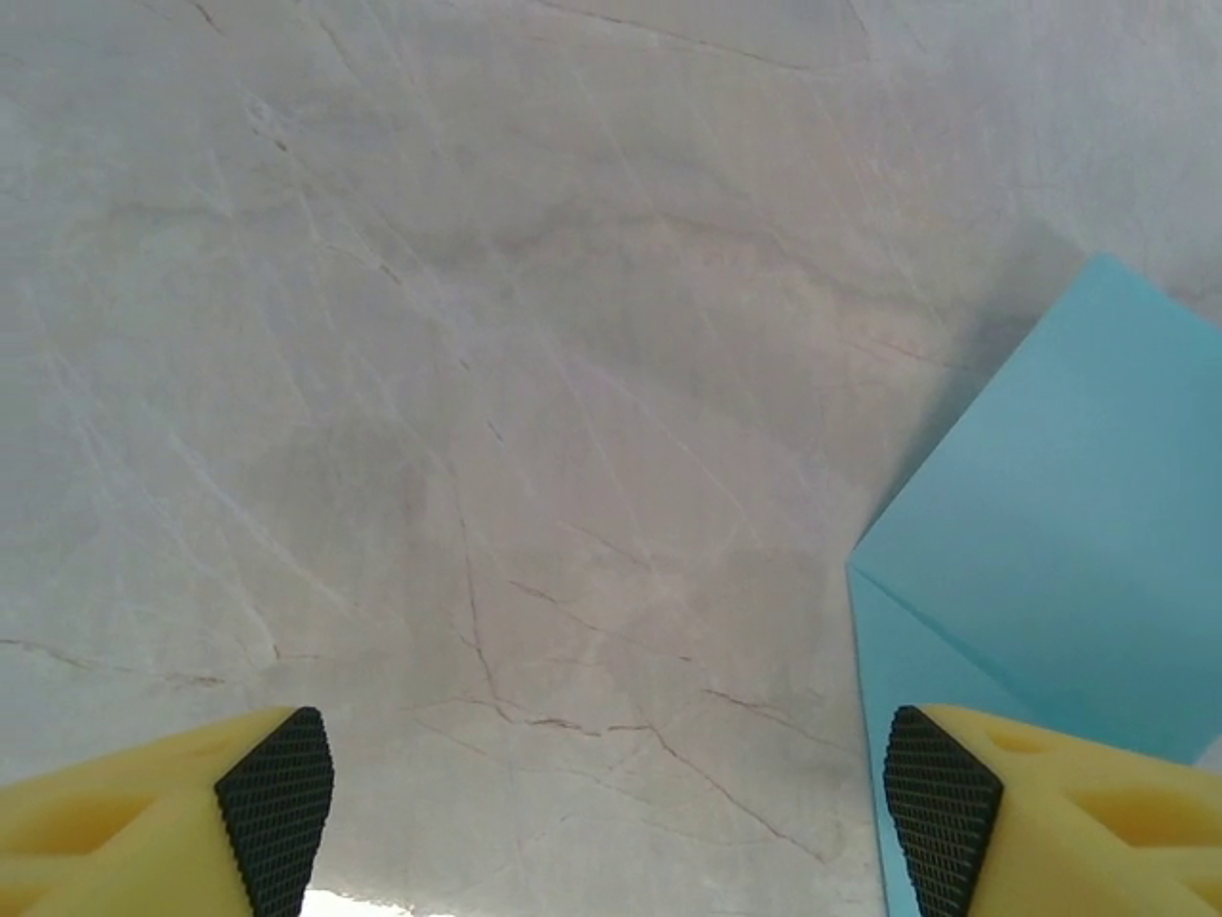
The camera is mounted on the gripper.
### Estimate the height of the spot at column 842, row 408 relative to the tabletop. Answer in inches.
0.0 inches

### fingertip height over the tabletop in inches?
2.8 inches

